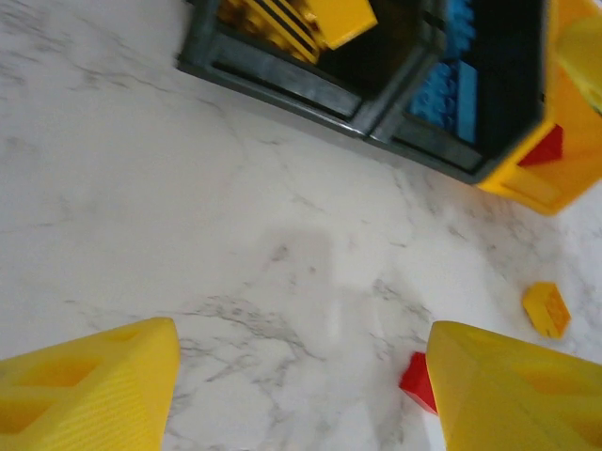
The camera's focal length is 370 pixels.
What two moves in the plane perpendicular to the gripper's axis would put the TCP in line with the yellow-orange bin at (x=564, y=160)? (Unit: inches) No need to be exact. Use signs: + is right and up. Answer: 10, -2
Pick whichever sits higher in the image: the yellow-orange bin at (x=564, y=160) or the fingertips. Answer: the yellow-orange bin at (x=564, y=160)
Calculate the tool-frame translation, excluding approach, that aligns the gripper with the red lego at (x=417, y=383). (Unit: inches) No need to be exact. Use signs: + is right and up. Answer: 3, -6
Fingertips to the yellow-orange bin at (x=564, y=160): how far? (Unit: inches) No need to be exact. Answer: 15
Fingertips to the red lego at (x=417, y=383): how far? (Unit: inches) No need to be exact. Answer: 8
